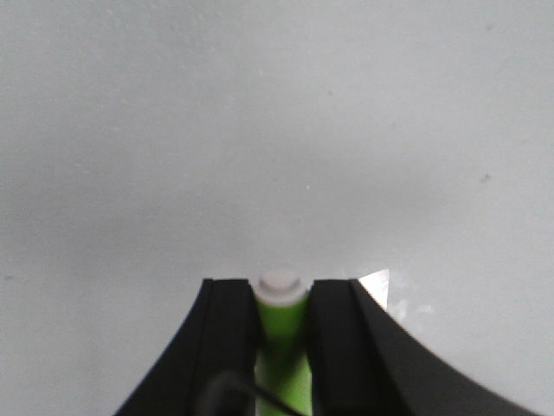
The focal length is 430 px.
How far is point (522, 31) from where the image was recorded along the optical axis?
0.471 ft

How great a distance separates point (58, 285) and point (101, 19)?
0.303ft

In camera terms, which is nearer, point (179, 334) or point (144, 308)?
point (179, 334)

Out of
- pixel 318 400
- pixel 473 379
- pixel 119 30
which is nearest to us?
pixel 318 400

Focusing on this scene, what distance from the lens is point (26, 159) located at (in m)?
0.146

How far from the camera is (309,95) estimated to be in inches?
5.71

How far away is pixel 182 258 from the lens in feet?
0.502

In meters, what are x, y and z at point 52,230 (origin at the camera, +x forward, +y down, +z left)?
(0.150, 0.011, 0.077)

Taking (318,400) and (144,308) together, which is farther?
(144,308)

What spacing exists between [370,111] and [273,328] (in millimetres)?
82

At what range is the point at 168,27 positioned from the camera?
5.50 inches

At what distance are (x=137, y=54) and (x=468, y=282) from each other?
14.1 cm

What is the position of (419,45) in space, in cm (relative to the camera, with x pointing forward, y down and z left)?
(14.3, -5.1, -4.8)

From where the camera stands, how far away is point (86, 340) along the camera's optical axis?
15.6 centimetres

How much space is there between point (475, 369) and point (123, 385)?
0.433ft

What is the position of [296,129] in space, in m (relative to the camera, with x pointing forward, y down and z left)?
(0.147, -0.024, -0.008)

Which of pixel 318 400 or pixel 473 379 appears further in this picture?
pixel 473 379

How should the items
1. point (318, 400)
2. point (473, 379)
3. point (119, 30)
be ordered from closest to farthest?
point (318, 400) < point (119, 30) < point (473, 379)

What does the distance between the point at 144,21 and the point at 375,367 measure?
12.3cm

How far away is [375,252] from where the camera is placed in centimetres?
15.5

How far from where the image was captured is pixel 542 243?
15.6 centimetres

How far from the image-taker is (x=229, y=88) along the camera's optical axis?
0.472 feet

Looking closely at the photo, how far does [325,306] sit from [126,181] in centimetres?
8.6
